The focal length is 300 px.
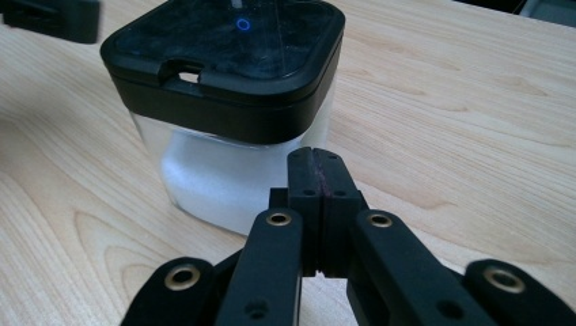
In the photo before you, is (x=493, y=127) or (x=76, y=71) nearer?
(x=493, y=127)

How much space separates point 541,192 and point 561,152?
0.046 meters

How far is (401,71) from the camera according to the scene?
0.255 meters

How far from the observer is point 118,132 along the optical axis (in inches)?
7.69

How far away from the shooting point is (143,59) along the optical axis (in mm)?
97

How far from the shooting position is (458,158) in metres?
0.185

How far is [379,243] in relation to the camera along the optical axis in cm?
6.4

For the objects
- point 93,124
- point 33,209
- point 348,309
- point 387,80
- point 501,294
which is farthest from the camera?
point 387,80

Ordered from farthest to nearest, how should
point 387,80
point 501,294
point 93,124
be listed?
1. point 387,80
2. point 93,124
3. point 501,294

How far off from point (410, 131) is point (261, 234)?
0.166 metres

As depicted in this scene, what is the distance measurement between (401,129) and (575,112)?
0.139 m

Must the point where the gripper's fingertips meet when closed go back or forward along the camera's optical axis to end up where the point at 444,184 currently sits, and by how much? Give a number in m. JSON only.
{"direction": "forward", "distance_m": 0.058}

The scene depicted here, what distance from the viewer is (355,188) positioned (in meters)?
0.082

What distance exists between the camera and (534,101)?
22.9cm

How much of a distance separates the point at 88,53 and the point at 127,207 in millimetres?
193

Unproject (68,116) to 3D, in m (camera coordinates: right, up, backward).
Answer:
(-0.154, 0.033, -0.206)

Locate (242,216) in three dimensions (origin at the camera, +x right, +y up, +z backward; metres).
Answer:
(-0.019, -0.023, -0.128)

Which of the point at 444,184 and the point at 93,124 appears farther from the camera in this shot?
the point at 93,124

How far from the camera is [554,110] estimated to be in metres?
0.221

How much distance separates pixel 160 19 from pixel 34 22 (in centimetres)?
7.9

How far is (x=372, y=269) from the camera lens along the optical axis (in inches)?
2.44

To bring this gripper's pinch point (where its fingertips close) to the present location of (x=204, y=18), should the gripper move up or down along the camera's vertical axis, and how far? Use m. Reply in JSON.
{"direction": "up", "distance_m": 0.065}

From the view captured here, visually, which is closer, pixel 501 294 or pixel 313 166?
pixel 501 294

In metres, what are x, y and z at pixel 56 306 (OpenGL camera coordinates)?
(-0.096, -0.059, -0.121)

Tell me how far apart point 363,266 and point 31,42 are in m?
0.363

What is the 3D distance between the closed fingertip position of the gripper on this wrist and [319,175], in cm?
2.2

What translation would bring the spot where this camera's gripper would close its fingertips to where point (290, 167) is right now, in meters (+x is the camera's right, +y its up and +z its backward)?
(-0.008, 0.005, 0.019)
